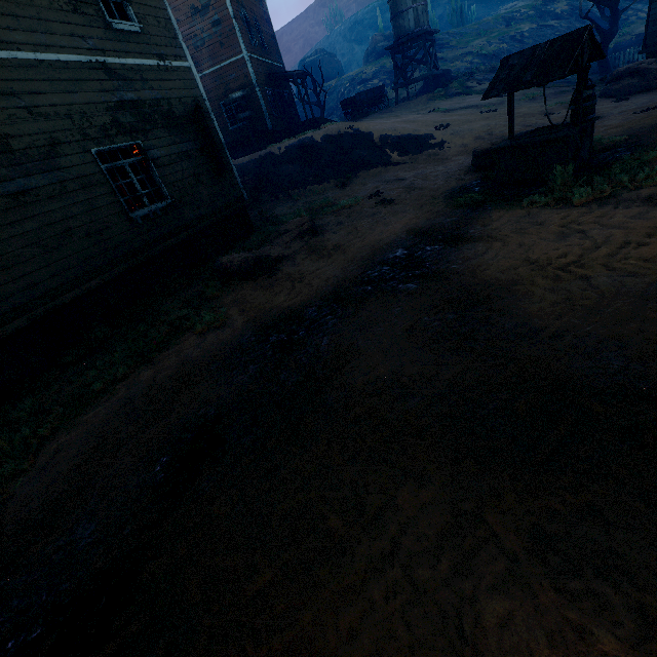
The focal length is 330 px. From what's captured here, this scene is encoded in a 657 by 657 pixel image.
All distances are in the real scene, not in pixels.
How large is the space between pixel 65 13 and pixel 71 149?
2.86 m

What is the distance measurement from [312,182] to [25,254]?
12.1 m

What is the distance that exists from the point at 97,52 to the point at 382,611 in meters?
11.0

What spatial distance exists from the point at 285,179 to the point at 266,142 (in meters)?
7.60

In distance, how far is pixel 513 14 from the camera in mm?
35781

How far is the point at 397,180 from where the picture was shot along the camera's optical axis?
11.9 meters

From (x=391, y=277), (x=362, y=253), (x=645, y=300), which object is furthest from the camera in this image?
(x=362, y=253)

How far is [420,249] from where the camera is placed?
5.77m

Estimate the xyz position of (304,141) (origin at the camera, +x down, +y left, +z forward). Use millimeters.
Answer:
(-9499, 1223, 16656)

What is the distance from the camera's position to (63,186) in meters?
6.66

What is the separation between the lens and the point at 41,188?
6336 millimetres

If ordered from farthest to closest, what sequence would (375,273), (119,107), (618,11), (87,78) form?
(618,11) > (119,107) > (87,78) > (375,273)

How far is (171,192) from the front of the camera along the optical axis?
8992 millimetres

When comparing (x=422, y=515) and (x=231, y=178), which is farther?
(x=231, y=178)

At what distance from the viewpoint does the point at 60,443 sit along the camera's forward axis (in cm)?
399

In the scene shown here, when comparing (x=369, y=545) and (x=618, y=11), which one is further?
(x=618, y=11)

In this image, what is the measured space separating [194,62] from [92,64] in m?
16.7

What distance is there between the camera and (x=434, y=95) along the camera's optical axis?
74.7 ft

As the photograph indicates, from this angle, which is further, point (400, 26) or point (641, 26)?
point (641, 26)

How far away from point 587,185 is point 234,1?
23210 mm

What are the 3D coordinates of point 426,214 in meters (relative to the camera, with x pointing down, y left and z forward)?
(-2.57, -2.20, 7.39)

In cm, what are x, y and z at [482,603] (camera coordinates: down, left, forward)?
(137, -77, 164)

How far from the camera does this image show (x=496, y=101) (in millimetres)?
17547
